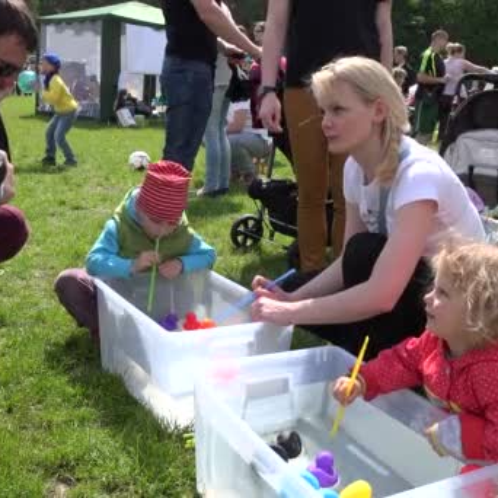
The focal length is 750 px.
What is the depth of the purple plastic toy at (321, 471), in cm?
190.5
